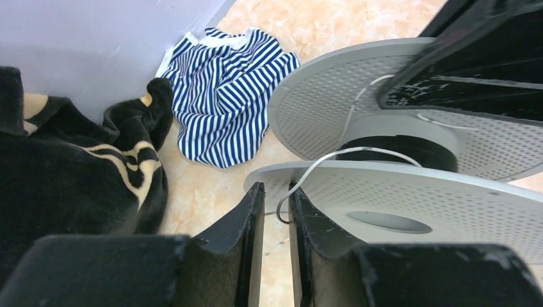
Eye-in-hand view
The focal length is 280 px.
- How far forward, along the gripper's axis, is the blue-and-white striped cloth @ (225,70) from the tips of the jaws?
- ~11.9 inches
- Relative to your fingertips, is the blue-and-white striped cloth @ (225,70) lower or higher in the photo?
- higher
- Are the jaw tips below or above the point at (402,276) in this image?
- above
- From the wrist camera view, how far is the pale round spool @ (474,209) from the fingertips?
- ~3.7 inches
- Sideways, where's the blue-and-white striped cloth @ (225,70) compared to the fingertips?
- left 3.2 inches
